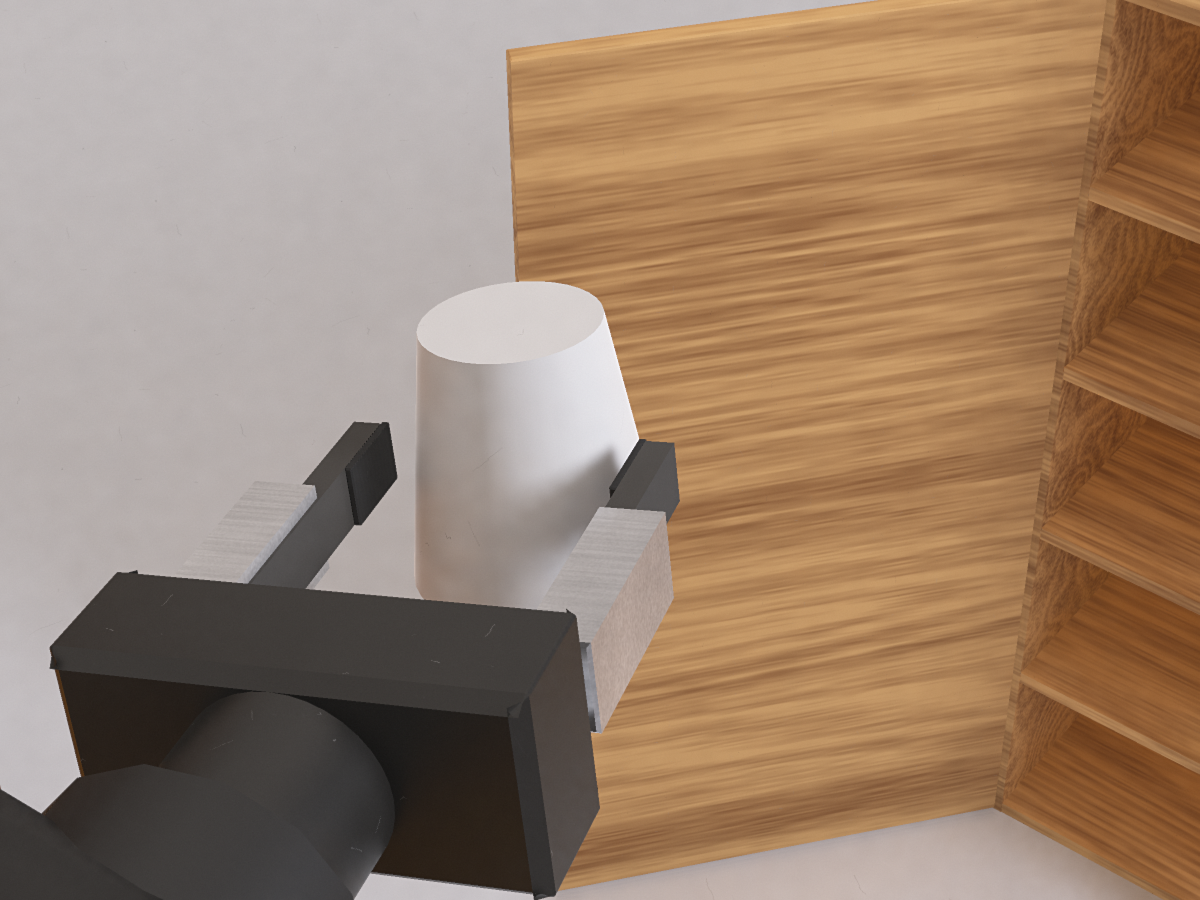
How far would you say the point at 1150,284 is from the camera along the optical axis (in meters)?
1.73

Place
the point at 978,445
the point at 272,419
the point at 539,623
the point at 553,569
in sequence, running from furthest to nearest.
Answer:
the point at 272,419, the point at 978,445, the point at 553,569, the point at 539,623

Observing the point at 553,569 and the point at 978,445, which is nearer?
the point at 553,569

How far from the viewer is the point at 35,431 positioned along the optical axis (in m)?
2.33

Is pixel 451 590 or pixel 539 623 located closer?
pixel 539 623

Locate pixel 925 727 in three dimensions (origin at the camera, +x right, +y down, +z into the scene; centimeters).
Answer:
(24.9, 21.2, 187.1)

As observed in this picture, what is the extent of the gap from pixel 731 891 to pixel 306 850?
4.619 ft

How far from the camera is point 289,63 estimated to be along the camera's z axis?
283.3cm

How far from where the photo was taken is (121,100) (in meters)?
2.78

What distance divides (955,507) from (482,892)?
48.7cm

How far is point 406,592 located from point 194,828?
164.9cm

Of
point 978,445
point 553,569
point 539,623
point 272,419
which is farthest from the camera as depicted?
point 272,419

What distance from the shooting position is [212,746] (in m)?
0.56

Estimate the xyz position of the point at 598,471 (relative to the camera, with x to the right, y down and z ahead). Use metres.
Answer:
(0.000, 0.006, 0.703)

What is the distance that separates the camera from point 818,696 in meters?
1.82

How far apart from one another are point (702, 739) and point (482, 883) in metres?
1.25

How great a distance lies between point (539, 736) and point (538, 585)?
0.470 feet

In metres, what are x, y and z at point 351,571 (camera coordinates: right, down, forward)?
(-0.221, 0.108, 2.175)

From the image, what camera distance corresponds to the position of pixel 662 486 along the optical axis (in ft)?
2.26

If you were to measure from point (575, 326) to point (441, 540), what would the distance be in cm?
7.5

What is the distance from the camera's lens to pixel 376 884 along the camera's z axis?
190.3 cm

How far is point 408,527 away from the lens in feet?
7.28
